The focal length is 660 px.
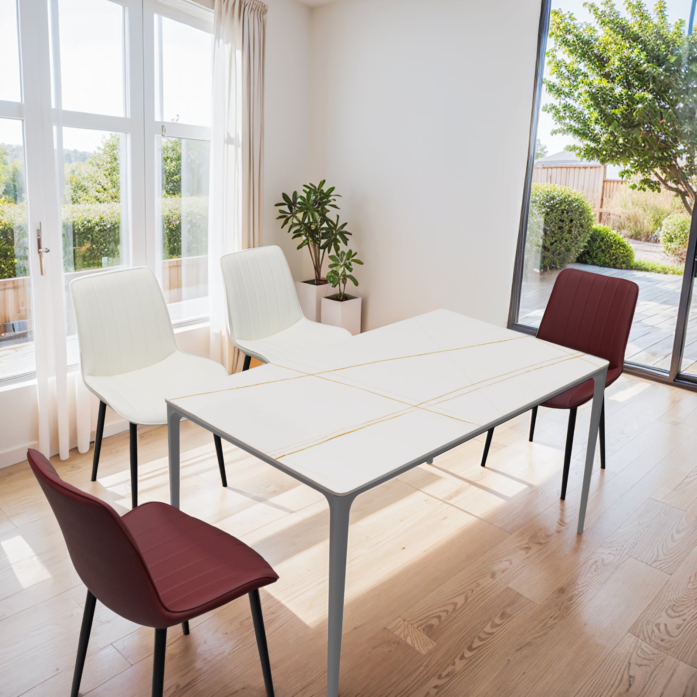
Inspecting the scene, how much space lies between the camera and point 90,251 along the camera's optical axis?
3.45 meters

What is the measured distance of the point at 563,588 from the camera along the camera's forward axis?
7.42 feet

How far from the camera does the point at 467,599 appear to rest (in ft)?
7.23

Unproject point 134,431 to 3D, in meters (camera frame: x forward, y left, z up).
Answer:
(2.59, 0.84, -0.33)

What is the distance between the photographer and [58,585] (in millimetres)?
2236

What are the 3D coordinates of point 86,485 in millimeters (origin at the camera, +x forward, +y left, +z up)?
(2922, 1164, -608)

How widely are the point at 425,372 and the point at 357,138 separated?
2.91m

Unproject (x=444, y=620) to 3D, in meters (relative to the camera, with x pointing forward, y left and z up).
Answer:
(2.10, -0.31, -0.87)

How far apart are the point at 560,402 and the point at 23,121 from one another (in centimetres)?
266

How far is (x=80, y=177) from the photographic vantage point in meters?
3.30

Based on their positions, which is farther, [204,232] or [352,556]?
[204,232]

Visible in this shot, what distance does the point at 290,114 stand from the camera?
468 centimetres

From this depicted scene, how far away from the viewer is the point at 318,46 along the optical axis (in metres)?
4.72

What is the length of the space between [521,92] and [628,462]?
2334mm

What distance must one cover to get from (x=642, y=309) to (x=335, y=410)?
298 cm

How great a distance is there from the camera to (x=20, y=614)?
2.09 metres

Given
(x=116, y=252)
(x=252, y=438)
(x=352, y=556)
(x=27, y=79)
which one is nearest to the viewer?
(x=252, y=438)

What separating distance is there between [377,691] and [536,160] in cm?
350

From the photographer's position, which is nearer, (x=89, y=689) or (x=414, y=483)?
(x=89, y=689)

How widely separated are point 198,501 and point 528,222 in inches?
113

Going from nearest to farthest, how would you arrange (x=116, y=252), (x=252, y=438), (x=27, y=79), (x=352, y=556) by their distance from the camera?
(x=252, y=438)
(x=352, y=556)
(x=27, y=79)
(x=116, y=252)

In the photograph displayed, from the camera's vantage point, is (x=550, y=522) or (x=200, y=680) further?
(x=550, y=522)

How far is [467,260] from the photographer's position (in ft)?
14.4
